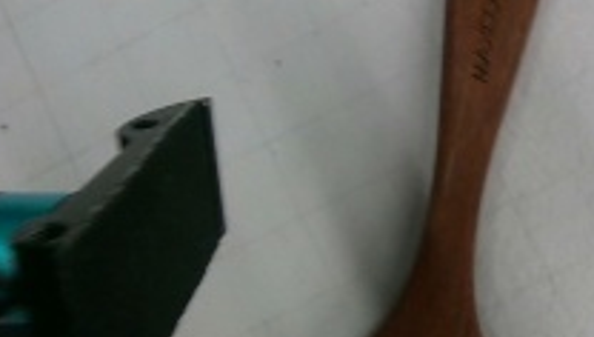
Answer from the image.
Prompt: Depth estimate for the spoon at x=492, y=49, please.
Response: About 13.5 cm.

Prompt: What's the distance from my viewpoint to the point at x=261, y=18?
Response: It's 15.6 cm away.

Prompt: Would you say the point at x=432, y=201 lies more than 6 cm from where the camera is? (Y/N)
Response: Y

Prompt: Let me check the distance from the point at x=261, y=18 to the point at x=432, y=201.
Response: Estimated: 6.2 cm.

